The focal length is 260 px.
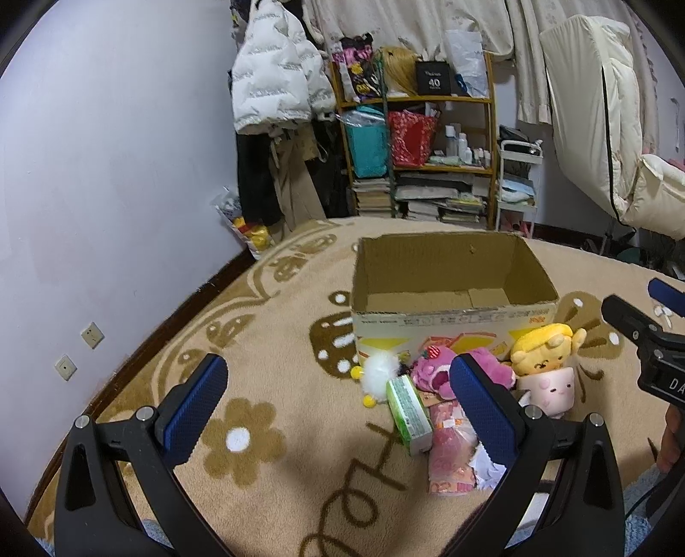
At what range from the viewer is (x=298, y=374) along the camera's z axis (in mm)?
337

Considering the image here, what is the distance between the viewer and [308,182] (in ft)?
3.92

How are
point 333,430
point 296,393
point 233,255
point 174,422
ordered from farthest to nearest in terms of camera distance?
point 233,255, point 296,393, point 333,430, point 174,422

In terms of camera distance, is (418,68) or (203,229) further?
(203,229)

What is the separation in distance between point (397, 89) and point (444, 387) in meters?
1.19

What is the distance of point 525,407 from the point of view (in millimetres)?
62

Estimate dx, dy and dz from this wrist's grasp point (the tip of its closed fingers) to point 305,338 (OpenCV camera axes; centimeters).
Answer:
(-5.0, 5.2, 25.3)

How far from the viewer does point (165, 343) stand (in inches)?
40.32

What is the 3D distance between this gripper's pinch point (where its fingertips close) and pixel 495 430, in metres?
0.09

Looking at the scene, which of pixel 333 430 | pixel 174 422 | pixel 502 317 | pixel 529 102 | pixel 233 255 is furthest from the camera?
pixel 233 255

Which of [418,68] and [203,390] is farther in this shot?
[418,68]

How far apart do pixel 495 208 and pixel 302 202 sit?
3.008ft

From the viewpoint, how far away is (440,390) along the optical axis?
240 mm

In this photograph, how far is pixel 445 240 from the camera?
1.150ft

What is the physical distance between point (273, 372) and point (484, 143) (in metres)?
1.33

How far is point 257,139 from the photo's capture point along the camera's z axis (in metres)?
1.00

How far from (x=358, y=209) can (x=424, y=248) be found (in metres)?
0.97

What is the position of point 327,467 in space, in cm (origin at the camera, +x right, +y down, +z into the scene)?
(-1.2, 20.1, 23.2)

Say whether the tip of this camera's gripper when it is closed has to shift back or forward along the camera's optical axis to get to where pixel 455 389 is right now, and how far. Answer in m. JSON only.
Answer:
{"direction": "back", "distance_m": 0.033}

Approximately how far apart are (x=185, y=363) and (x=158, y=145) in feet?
3.34

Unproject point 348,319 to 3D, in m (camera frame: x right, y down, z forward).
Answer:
(0.015, 0.060, 0.398)

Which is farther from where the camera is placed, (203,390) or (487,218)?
(487,218)

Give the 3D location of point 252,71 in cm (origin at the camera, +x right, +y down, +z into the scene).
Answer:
(-31.7, -76.8, 71.2)

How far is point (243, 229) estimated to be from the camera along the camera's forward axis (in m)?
1.22

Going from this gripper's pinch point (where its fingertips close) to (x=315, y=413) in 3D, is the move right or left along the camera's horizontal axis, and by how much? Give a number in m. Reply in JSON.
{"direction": "left", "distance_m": 0.027}

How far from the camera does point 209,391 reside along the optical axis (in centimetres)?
8.4

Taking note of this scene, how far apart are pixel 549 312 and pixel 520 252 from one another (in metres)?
0.12
